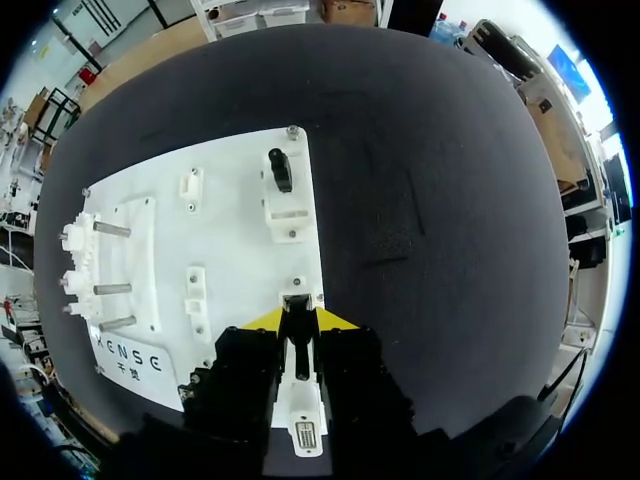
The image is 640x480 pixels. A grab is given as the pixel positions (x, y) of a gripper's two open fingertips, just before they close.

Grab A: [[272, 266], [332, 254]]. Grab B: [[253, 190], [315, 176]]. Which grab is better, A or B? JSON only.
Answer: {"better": "B", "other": "misses"}

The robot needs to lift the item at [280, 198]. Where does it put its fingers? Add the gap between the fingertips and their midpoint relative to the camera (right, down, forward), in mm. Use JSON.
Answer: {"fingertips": [[254, 160], [320, 207]], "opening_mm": 53, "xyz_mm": [-14, -32, 127]}

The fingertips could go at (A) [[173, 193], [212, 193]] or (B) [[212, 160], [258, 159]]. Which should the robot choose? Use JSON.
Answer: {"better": "A", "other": "misses"}

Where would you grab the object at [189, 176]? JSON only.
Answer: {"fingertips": [[178, 185], [211, 186]]}

